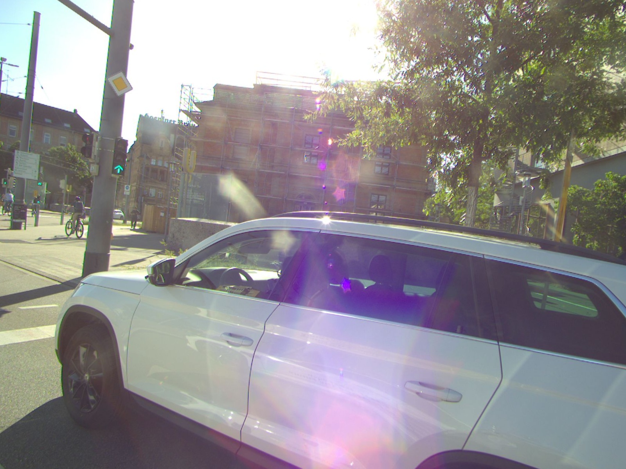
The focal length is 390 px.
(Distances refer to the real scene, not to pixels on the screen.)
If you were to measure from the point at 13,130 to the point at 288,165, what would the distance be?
69213mm

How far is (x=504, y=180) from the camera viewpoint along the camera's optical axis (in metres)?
5.31

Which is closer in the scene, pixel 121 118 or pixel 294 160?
pixel 121 118

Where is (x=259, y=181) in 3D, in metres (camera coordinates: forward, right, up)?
(33.56, -4.53, 4.41)

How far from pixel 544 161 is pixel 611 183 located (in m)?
19.6

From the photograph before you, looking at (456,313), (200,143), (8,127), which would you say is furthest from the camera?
(8,127)

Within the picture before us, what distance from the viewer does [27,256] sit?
11.5m

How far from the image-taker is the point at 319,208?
106ft

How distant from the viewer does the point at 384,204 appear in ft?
104

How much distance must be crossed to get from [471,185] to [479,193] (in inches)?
5.3

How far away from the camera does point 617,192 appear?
19.0m

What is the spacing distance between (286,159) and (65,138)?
222 ft

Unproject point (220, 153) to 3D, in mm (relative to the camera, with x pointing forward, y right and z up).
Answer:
(33840, -7949, 6770)

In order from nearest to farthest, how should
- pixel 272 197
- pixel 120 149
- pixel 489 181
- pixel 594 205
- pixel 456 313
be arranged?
pixel 456 313 < pixel 489 181 < pixel 120 149 < pixel 594 205 < pixel 272 197

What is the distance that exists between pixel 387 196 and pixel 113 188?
86.4 feet

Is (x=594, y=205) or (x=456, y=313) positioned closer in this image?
(x=456, y=313)

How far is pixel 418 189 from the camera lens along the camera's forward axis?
3163 centimetres

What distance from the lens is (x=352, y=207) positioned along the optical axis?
31.4 metres

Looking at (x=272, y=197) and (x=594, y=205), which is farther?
(x=272, y=197)

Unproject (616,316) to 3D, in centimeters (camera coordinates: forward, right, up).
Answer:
(140, 114, -30)

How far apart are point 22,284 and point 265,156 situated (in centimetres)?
2702

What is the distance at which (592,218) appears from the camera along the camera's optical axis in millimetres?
19078

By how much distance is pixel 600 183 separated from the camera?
19.0m
